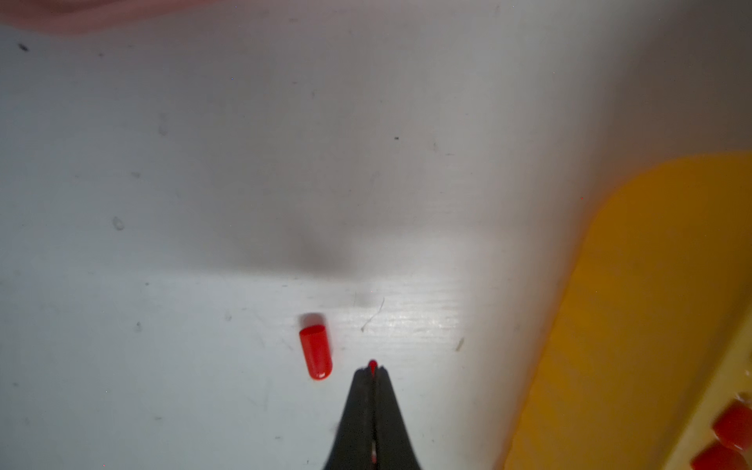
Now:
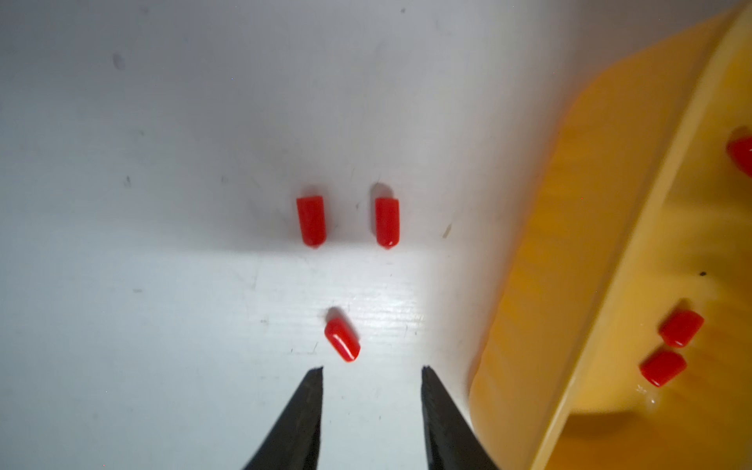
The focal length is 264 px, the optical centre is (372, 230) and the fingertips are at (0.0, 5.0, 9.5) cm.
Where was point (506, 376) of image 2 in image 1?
out of view
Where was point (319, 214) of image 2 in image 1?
[324, 344]
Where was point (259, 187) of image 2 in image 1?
[262, 320]
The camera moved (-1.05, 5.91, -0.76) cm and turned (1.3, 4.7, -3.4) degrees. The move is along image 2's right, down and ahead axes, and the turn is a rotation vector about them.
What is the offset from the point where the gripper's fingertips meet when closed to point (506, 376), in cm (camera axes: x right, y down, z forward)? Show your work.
Same point in image 1: out of view, so can't triangulate
Depth by eye ≈ 12.9 cm
Right of the camera ≈ 6.6 cm
Down from the camera ≈ 6.7 cm
Offset = (right, down, depth) − fingertips = (6.6, 6.7, 12.9) − (0.0, 5.0, 9.5) = (6.6, 1.7, 3.4) cm
If I closed now, would that point be between the fingertips? no
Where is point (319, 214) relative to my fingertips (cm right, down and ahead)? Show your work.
Same point in image 1: (324, 344)
Lens distortion: small
Corrected for the turn = (324, 344) rotated by (-1.3, -4.7, 3.4) degrees = (294, 350)
Shift in y = 350 − 214 = 136 px
Pixels from centre = 350 − 230 = 120 px
Depth = (focal length × move down − pixels from centre × move ahead) / shift = (264 × 5.91 − 120 × (-0.76)) / 136 = (1560.24 − (-91.2)) / 136 = 1651.44 / 136 = 12.1 cm
Right of the camera = (x − centre x) × depth / focal length = (319 − 372) × 12.1 / 264 = -2.4 cm
Down from the camera = (y − centre y) × depth / focal length = (214 − 230) × 12.1 / 264 = -0.7 cm
Offset = (right, down, depth) − fingertips = (-2.4, -0.7, 12.1) − (0.0, 5.0, 9.5) = (-2.4, -5.7, 2.6) cm
If I closed now, would that point be between the fingertips? no
